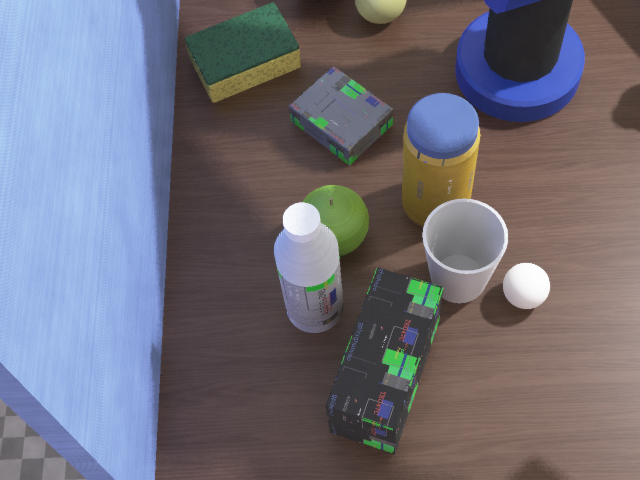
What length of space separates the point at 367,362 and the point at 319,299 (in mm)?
73

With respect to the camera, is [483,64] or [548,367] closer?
[548,367]

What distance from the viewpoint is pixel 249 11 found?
1071 millimetres

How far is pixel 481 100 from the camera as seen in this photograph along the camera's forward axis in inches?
40.14

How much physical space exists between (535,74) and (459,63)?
8.0 cm

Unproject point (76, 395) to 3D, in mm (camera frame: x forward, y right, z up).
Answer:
(655, -161, -103)

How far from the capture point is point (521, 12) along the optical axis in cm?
92.1

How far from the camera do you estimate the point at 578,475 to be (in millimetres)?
859

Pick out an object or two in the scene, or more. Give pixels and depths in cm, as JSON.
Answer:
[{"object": "bottle", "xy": [309, 270], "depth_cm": 82.2}, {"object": "sponge", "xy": [243, 52], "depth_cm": 104.6}]

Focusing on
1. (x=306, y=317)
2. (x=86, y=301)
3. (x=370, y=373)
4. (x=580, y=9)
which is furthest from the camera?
(x=580, y=9)

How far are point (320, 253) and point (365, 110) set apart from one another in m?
0.25

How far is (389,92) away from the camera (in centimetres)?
105.7

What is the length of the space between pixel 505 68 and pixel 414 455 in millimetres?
397

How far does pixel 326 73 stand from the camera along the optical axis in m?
1.04

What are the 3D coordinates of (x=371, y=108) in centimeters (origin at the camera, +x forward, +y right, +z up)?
(101.4, 5.3, 13.4)

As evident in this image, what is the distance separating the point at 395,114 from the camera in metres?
1.04

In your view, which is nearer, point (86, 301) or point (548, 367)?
point (86, 301)

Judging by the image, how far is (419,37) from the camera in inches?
42.87
